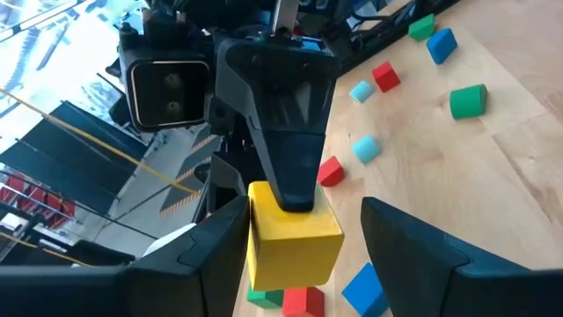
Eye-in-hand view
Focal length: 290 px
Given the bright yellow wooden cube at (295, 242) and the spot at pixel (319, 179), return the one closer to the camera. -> The bright yellow wooden cube at (295, 242).
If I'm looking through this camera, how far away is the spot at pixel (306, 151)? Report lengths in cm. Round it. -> About 12 cm.
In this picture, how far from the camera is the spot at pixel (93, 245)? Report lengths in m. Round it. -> About 2.63 m.
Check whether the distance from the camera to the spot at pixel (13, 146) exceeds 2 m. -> Yep.
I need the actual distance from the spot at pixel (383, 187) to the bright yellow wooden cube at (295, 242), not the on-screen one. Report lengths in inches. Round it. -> About 10 in.
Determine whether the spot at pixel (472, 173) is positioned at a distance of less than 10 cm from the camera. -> Nope.
